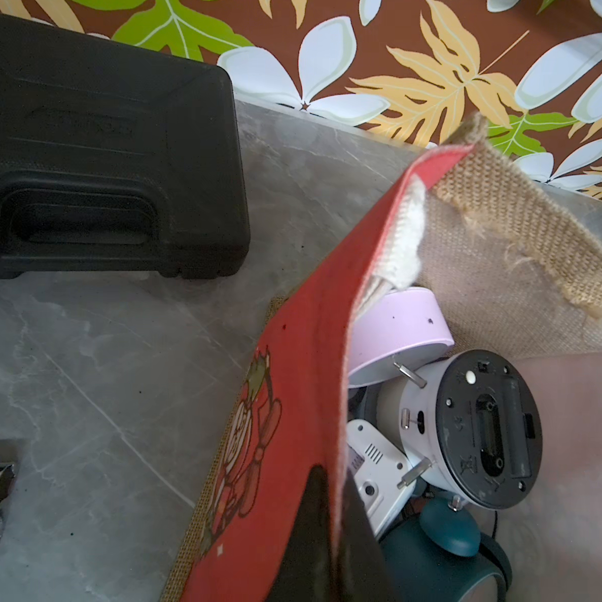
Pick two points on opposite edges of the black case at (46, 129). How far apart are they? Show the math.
Actual size ≈ 18.4 cm
Edge pixels: (46, 26), (46, 271)
Apparent size = 271 - 26 = 245 px
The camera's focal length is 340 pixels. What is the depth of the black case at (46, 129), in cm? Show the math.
Distance = focal length * actual size / apparent size = 340 * 18.4 / 245 = 25.5 cm
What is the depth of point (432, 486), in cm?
22.4
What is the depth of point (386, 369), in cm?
22.6
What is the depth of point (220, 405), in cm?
28.6
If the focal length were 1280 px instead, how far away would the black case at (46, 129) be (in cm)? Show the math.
Distance = focal length * actual size / apparent size = 1280 * 18.4 / 245 = 96.1 cm
